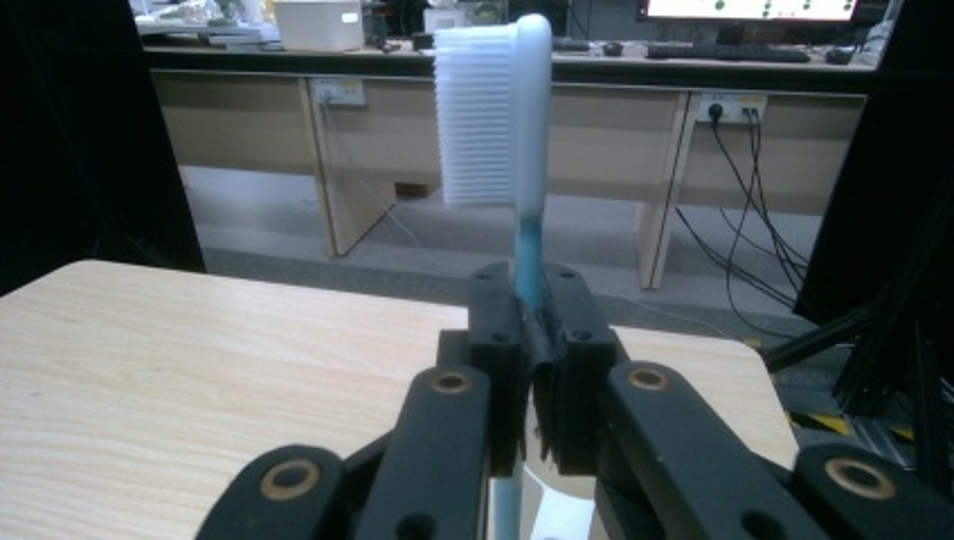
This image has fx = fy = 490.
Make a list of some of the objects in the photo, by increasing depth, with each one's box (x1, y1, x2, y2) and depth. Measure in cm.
black keyboard: [646, 45, 810, 63]; 128.3 cm
white power outlet: [698, 92, 767, 124]; 134.0 cm
white power outlet: [313, 76, 367, 106]; 154.9 cm

